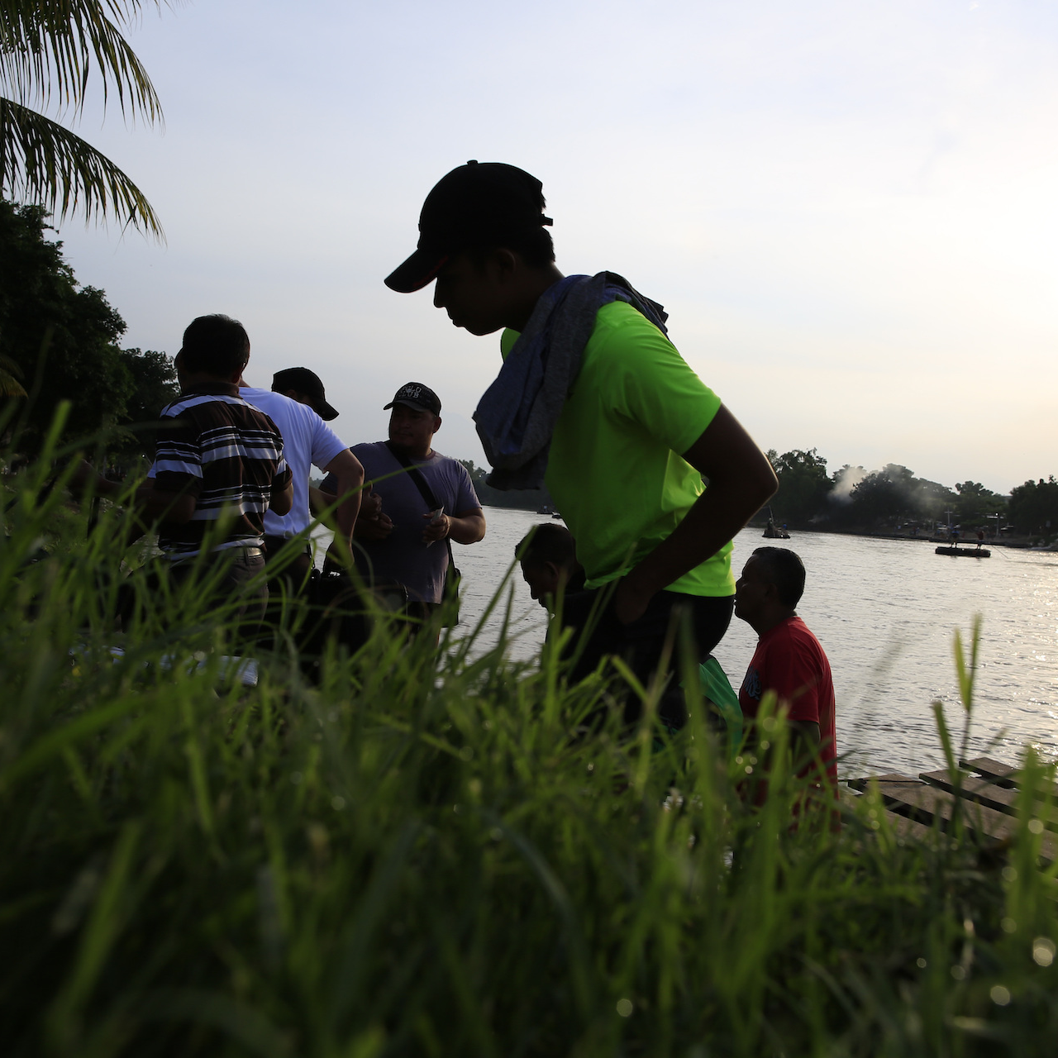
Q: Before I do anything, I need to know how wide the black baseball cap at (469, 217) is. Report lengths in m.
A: 0.149 m
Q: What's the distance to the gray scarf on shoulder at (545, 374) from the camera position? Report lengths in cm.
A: 213.4 cm
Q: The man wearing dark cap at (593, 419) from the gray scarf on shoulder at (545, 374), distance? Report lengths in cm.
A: 12.4 cm
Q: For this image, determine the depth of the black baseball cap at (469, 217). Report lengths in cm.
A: 212.8 cm
